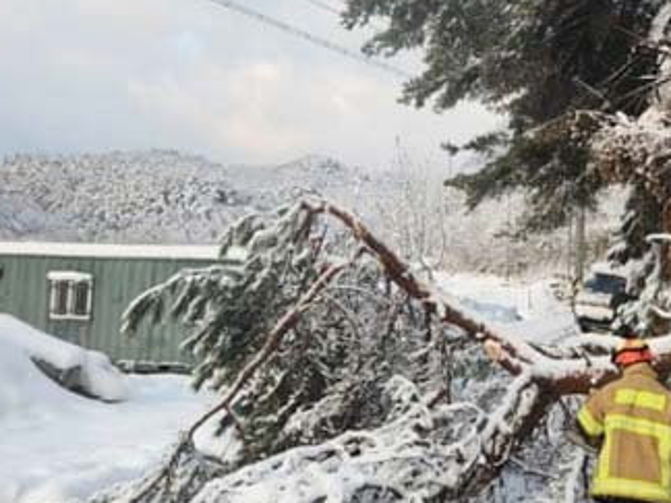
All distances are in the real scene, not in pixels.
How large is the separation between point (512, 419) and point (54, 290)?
1877 cm

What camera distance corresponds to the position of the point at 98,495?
6.53 meters

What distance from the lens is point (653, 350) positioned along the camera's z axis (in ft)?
16.9

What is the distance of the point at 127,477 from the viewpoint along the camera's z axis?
810 centimetres

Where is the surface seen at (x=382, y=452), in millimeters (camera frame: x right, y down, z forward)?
(280, 1121, 5307)

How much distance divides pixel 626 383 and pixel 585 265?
47.4 feet

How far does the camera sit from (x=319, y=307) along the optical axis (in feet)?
22.2

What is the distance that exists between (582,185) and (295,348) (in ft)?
17.8

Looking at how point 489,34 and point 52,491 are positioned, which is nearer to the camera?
point 52,491

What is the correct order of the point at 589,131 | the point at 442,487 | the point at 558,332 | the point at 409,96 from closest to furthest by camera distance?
1. the point at 442,487
2. the point at 558,332
3. the point at 589,131
4. the point at 409,96

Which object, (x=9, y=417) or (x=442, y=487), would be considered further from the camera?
(x=9, y=417)

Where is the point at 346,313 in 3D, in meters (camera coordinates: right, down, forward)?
(0.11, 0.44, 6.81)

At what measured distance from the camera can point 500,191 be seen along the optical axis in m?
11.6

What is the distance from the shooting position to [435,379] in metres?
6.48

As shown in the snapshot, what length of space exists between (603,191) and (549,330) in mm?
3228

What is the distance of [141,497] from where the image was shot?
243 inches

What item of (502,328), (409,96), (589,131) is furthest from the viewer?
(409,96)

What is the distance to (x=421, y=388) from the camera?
6.49 m

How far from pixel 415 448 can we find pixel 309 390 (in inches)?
65.3

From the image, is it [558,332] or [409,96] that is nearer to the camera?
[558,332]

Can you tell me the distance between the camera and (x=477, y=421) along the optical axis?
19.4 feet

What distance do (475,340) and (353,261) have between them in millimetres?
1029

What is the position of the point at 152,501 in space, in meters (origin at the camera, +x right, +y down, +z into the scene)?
(-1.10, 1.55, 6.21)
